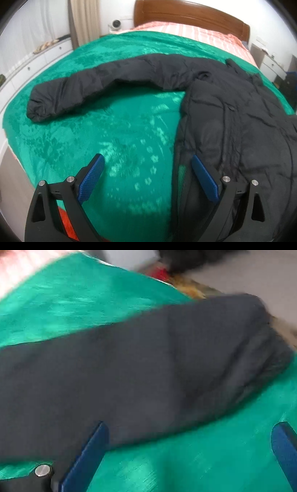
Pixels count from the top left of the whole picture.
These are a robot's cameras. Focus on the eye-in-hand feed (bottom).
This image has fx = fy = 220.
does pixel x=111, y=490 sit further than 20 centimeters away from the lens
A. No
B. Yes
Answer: A
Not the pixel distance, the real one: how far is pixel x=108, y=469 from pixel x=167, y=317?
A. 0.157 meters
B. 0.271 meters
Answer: A
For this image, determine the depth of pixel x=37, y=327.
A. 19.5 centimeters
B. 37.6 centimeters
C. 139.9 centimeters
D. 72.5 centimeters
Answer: B
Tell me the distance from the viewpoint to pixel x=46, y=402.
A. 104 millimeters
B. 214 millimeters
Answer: B
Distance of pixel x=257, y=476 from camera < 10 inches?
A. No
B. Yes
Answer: B
